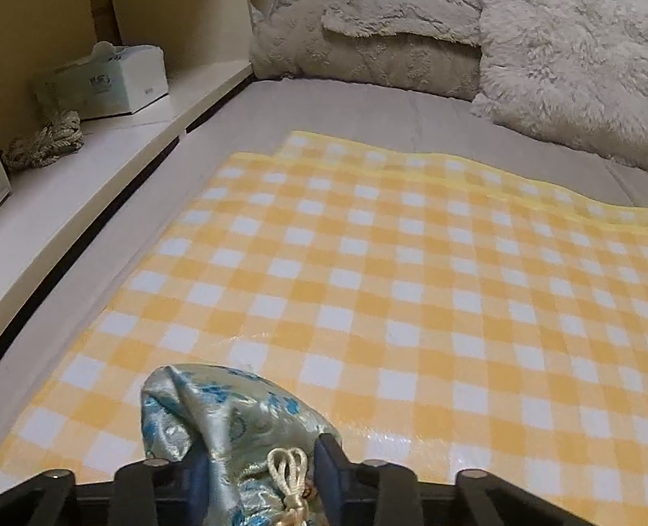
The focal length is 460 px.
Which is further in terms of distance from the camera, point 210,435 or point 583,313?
point 583,313

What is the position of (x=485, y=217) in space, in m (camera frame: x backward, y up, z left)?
(-0.363, 0.041, -0.134)

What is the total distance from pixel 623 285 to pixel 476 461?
0.738 feet

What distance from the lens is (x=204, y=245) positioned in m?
0.30

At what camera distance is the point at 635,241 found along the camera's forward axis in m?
0.36

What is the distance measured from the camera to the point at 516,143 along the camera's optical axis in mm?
529

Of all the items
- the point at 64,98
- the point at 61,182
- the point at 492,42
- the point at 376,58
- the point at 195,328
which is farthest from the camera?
the point at 376,58

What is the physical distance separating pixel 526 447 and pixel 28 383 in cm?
26.2

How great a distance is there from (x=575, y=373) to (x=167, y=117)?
0.46 metres

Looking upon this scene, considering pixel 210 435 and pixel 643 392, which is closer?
pixel 210 435

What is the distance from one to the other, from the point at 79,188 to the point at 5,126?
0.852 ft

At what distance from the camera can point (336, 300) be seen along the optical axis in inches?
10.50

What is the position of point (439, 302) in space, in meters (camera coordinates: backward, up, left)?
(-0.273, -0.022, -0.071)

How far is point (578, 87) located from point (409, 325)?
471 millimetres

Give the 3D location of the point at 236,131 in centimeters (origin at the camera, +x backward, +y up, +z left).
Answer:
(-48.7, 14.8, 9.3)

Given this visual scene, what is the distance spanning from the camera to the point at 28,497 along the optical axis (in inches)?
2.75

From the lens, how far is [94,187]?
1.109ft

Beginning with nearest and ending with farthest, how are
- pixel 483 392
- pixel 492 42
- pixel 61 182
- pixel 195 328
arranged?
pixel 483 392, pixel 195 328, pixel 61 182, pixel 492 42

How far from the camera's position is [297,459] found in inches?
5.07

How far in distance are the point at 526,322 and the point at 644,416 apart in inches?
3.84

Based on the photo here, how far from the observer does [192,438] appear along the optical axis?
0.12 m

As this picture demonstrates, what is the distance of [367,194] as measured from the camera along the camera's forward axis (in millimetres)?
374

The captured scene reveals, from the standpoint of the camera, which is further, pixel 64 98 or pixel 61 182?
pixel 64 98
